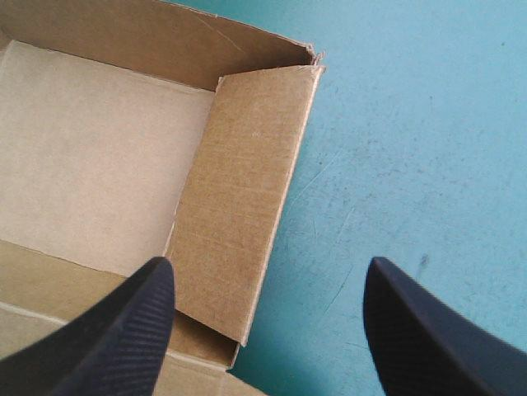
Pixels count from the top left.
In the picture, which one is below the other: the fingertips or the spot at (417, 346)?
the spot at (417, 346)
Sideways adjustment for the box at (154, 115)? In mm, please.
left: 100
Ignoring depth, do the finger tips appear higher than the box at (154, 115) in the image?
no
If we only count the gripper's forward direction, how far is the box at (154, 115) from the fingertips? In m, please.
0.259
